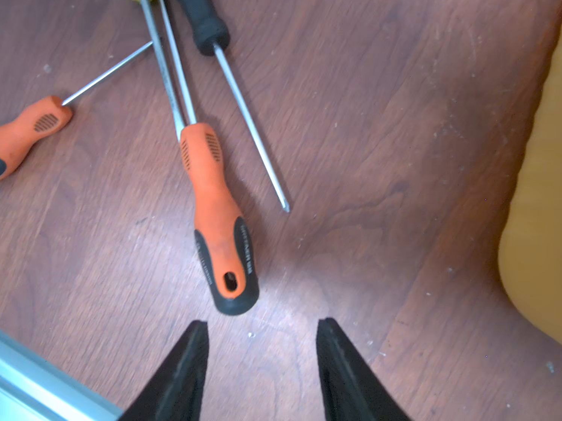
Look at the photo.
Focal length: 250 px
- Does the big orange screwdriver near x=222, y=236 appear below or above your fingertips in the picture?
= above
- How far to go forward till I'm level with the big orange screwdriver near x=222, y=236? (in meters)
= 0.046
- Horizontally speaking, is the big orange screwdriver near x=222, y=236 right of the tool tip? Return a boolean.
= false
